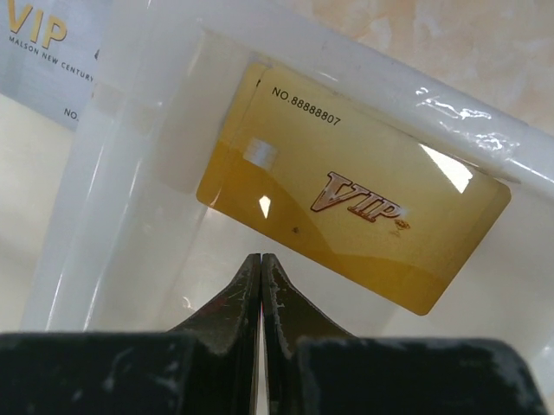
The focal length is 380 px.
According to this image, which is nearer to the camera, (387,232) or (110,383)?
(110,383)

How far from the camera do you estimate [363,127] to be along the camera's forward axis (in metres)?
0.11

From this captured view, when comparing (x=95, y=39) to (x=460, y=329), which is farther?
(x=460, y=329)

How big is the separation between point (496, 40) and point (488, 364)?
0.485 feet

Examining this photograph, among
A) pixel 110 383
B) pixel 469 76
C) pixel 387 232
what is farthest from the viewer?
pixel 469 76

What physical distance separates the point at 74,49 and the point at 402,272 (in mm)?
146

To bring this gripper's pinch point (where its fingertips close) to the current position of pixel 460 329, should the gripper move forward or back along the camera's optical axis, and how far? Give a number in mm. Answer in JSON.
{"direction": "forward", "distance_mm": 19}

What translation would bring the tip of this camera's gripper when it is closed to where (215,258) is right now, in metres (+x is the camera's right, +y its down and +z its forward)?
(-0.024, 0.003, 0.030)

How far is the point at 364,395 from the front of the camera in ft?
0.10

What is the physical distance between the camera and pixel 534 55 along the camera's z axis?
14.0cm

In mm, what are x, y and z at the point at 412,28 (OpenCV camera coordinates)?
(52, -69, 145)

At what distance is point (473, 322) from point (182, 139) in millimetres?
148

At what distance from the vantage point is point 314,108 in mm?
114

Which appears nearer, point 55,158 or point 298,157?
point 298,157

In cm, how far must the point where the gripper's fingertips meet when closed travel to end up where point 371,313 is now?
6.1

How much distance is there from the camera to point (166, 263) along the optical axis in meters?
0.16

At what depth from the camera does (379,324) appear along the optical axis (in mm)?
172

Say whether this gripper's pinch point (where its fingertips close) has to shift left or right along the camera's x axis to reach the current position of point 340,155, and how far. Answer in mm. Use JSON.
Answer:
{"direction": "right", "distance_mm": 26}

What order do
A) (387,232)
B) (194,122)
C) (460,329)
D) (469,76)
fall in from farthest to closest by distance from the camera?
(460,329) → (469,76) → (387,232) → (194,122)

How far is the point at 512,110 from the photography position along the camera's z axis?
0.477 ft

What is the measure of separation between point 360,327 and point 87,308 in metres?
0.12

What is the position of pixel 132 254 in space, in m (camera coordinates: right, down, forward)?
(-0.045, 0.015, 0.114)

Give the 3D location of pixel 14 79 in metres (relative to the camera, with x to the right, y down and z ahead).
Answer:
(-0.106, -0.052, 0.149)

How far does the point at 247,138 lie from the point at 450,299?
0.12 metres

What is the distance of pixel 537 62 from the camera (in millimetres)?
140

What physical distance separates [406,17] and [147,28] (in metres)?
0.10

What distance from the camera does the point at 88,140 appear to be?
0.298 ft
